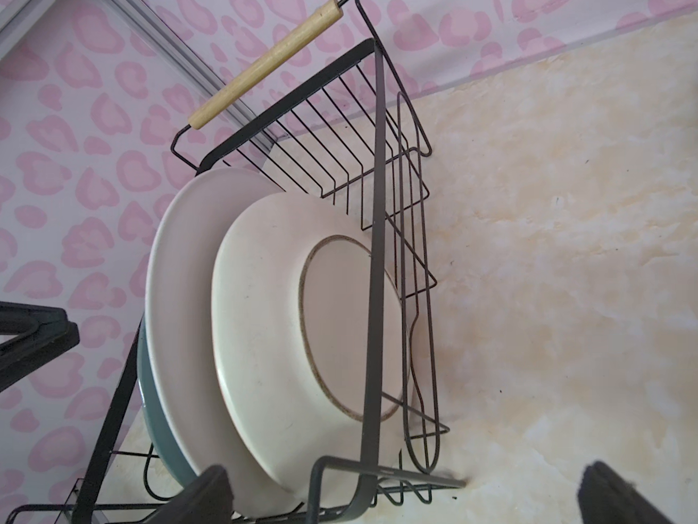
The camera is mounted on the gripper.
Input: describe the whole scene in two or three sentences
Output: A dark wire rack with a wooden handle sits on a beige marbled surface, holding a few dishes on edge. The front ones are off-white and a blue-green one peeks out behind them. Behind the rack is a pale backdrop with pink spots, and dark gripper parts show at the edges of the frame.
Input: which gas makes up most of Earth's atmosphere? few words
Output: nitrogen
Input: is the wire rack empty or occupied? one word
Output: Occupied
Input: Tell me how far into the scene the point at (651, 214) sits, measured from the camera. I need it in centimetres. Answer in JSON.
Output: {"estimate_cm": 27.2}
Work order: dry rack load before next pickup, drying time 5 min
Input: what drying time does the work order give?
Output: The drying time is 5 min.
Input: Which object, the point at (582, 296) or the point at (134, 204), has more distance to the camera? Answer in JSON.
Output: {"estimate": "point at (134, 204)"}
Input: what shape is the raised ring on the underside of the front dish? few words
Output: round, looks oval at this angle
Input: camera to the cream plate located at (281, 348) distance pls
I need it in centimetres. Answer in JSON.
Output: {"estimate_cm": 20.9}
